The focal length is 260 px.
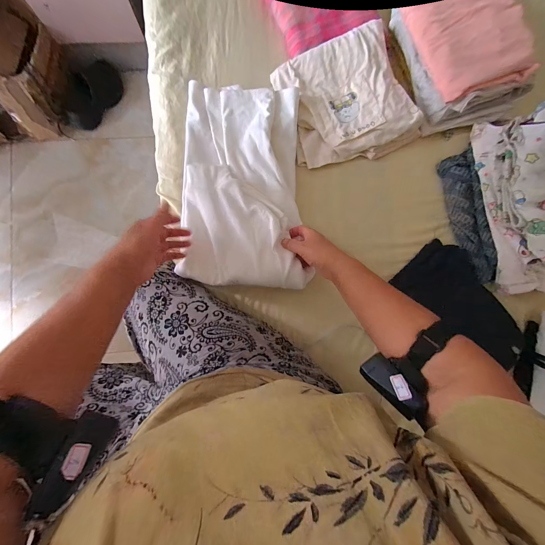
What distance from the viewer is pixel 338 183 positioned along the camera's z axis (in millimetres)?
560

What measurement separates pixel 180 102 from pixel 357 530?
670 mm

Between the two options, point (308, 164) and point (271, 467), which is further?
point (308, 164)

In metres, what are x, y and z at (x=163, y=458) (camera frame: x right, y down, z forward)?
(-0.079, 0.134, 0.188)

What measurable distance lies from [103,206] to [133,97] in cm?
43.7

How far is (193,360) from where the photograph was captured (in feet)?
1.26

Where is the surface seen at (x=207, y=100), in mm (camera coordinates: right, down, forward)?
(-129, -343, 516)

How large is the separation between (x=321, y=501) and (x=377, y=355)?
0.625 ft

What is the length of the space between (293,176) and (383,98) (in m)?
0.23

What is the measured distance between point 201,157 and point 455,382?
1.740 ft

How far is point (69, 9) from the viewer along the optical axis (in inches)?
31.77

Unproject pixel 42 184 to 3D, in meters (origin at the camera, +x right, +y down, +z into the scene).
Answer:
(-0.851, -0.327, 0.960)

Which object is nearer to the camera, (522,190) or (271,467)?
(271,467)

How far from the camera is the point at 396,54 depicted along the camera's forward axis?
0.59 meters

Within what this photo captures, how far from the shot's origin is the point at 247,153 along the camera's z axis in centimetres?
50.7

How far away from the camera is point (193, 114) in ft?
1.70

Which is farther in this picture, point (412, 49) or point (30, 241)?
point (30, 241)

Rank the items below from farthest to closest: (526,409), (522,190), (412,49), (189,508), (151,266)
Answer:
(412,49) → (522,190) → (151,266) → (526,409) → (189,508)

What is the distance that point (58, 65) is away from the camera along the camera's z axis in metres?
0.86

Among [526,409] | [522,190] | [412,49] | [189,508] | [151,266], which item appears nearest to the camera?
[189,508]

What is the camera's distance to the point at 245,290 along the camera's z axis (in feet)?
1.68

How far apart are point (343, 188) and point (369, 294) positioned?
0.29m

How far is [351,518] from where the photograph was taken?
141mm
